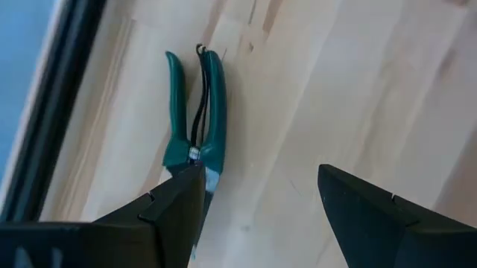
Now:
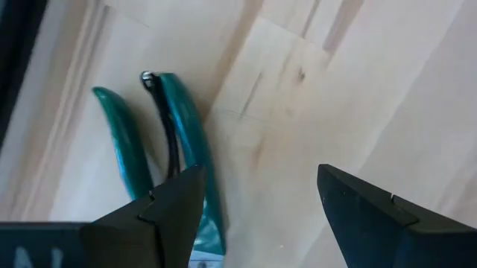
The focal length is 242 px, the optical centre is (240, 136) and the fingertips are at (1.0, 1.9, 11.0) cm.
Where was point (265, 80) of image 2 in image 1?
[229, 52]
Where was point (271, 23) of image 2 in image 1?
[229, 17]
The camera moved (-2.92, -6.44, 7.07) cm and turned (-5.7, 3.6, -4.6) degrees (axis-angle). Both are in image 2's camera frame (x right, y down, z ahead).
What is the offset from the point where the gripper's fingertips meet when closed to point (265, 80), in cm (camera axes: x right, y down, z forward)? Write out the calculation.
Match in image 1: (229, 52)
Lens distortion: small
Corrected for the turn = (229, 52) rotated by (5.7, -3.6, 4.6) degrees = (221, 22)
Shift in y = 22 - 80 = -58 px
Pixels from centre = 22 - 136 = -114 px
Depth = (focal length · move down - pixels from centre · move ahead) / shift = (242 · (-6.44) - (-114) · 7.07) / (-58) = (-1558.48 - (-805.98)) / (-58) = -752.5 / (-58) = 13.0 cm
Right of the camera = (x - centre x) · depth / focal length = (265 - 240) · 13.0 / 242 = 1.3 cm
Down from the camera = (y - centre y) · depth / focal length = (80 - 136) · 13.0 / 242 = -3.0 cm
Offset = (right, down, depth) - fingertips = (1.3, -3.0, 13.0) - (1.0, 1.9, 11.0) = (0.3, -4.9, 2.0) cm
If I closed now, would that point be between the fingertips? no
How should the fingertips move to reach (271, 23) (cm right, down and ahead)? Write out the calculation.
Match in image 1: (229, 17)
Lens distortion: small
Corrected for the turn = (229, 17) rotated by (5.7, -3.6, 4.6) degrees = (224, -16)
Shift in x = 224 - 271 = -47 px
Pixels from centre = 224 - 240 = -16 px
Depth = (focal length · move right - pixels from centre · move ahead) / shift = (242 · (-2.92) - (-16) · 7.07) / (-47) = (-706.64 - (-113.12)) / (-47) = -593.52 / (-47) = 12.6 cm
Right of the camera = (x - centre x) · depth / focal length = (271 - 240) · 12.6 / 242 = 1.6 cm
Down from the camera = (y - centre y) · depth / focal length = (23 - 136) · 12.6 / 242 = -5.9 cm
Offset = (right, down, depth) - fingertips = (1.6, -5.9, 12.6) - (1.0, 1.9, 11.0) = (0.6, -7.8, 1.6) cm
If I closed now, would that point be between the fingertips? no
